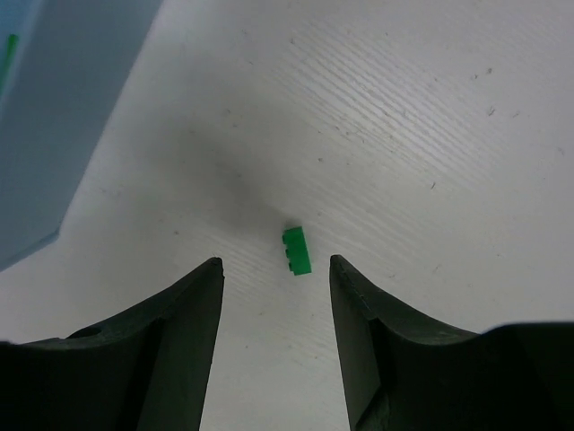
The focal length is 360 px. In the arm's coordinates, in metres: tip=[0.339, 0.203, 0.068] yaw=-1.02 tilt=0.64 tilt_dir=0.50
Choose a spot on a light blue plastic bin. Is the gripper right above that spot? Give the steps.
Light blue plastic bin: pixel (78, 45)
Going straight down, the gripper lands at: (276, 236)
Offset right in the picture ~ -0.061 m
Offset up in the picture ~ 0.082 m
Picture right, in the arm's axes = (cos(yaw), sin(yaw)) = (cos(-1.02), sin(-1.02)) = (0.523, -0.852)
Picture up, in the arm's axes = (-sin(yaw), cos(yaw)) = (0.852, 0.523)
Move = offset right * picture right + offset up * picture up = -0.061 * (0.523, -0.852) + 0.082 * (0.852, 0.523) = (0.038, 0.095) m
Target = tip + move = (0.339, 0.203) + (0.038, 0.095) = (0.377, 0.298) m
Length of the move = sqrt(0.038**2 + 0.095**2) = 0.102 m
Lined up (within 0.02 m)? 0.102 >= 0.02, so no
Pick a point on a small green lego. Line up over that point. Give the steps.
Small green lego: pixel (293, 238)
Going straight down, the gripper lands at: (276, 236)
Offset right in the picture ~ 0.009 m
Offset up in the picture ~ 0.000 m
Picture right, in the arm's axes = (cos(yaw), sin(yaw)) = (cos(-1.02), sin(-1.02)) = (0.523, -0.852)
Picture up, in the arm's axes = (-sin(yaw), cos(yaw)) = (0.852, 0.523)
Move = offset right * picture right + offset up * picture up = 0.009 * (0.523, -0.852) + 0.000 * (0.852, 0.523) = (0.005, -0.008) m
Target = tip + move = (0.339, 0.203) + (0.005, -0.008) = (0.344, 0.195) m
Length of the move = sqrt(0.005**2 + (-0.008)**2) = 0.009 m
Lined up before the move (within 0.02 m)? 0.009 < 0.02, so yes
